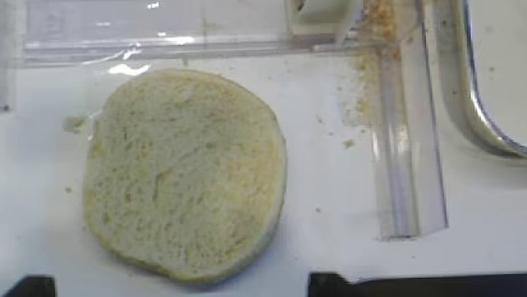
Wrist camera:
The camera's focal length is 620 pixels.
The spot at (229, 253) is 1.5 cm above the work surface.
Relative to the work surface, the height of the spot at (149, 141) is 1.5 cm.
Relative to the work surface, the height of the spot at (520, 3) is 0.0 cm.
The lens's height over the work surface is 26.4 cm.
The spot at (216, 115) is 1.5 cm above the work surface.
